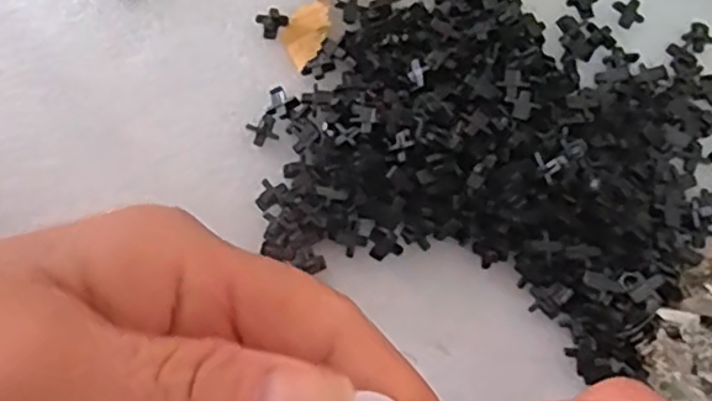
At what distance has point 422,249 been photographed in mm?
226

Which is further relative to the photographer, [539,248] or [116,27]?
[116,27]

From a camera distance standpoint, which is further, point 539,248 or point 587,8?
point 587,8

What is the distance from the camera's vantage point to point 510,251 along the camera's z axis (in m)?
0.221

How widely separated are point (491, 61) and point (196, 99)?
0.096 m

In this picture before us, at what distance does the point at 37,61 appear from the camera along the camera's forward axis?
0.238m

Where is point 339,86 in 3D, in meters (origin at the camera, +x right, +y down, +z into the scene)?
(-0.005, -0.037, 0.235)

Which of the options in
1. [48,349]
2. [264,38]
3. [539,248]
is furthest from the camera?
[264,38]

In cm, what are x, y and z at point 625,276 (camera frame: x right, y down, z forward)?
(7.8, 2.2, 21.8)

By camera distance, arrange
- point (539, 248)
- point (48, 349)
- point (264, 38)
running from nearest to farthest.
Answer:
point (48, 349) < point (539, 248) < point (264, 38)

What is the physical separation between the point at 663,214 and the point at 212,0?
15.9 centimetres

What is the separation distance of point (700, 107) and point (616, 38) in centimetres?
3.4

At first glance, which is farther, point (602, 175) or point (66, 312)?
point (602, 175)

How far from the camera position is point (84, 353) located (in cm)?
12.7

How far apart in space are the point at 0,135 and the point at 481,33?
0.158 metres

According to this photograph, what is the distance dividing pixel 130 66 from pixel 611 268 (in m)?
0.164

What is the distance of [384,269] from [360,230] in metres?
0.014

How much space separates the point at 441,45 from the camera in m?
0.233

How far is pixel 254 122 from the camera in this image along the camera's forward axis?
0.232 metres

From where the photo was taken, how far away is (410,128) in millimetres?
219

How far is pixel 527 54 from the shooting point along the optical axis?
23.2 centimetres

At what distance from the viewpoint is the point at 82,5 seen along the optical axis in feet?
0.797

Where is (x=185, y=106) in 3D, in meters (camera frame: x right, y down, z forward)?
(-0.056, -0.031, 0.236)
